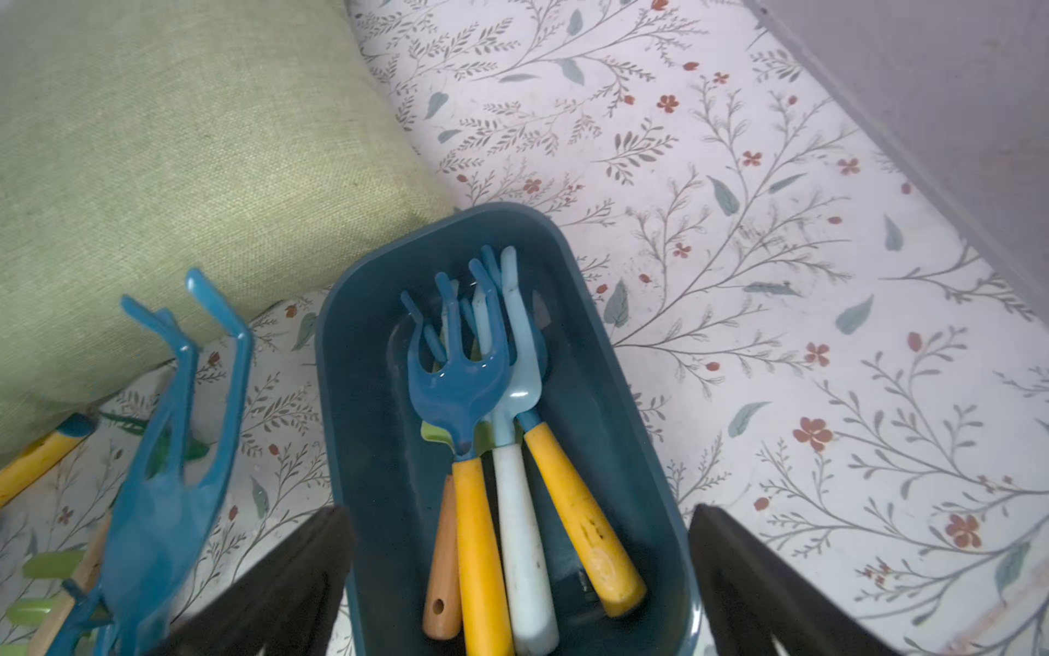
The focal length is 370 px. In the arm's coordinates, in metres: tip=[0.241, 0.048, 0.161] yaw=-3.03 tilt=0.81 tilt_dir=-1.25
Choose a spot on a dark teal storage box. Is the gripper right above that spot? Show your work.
Dark teal storage box: at (351, 433)
Where the gripper would land: (569, 488)
Offset right in the image ≈ -0.128 m
Offset up in the image ≈ 0.027 m
Image right, in the arm's axes = (cos(yaw), sin(yaw)) = (cos(-3.03), sin(-3.03)) = (-0.994, -0.111)
Image up, in the arm's axes = (-sin(yaw), cos(yaw)) = (0.111, -0.994)
Move = offset right * image right + offset up * image up = -0.128 * (-0.994, -0.111) + 0.027 * (0.111, -0.994) = (0.130, -0.013) m
Goal = tip + move = (0.241, 0.048) + (0.130, -0.013) = (0.371, 0.035) m
Length of the move = sqrt(0.130^2 + (-0.013)^2) = 0.131 m
Lined up (within 0.02 m)? 0.131 >= 0.02, so no
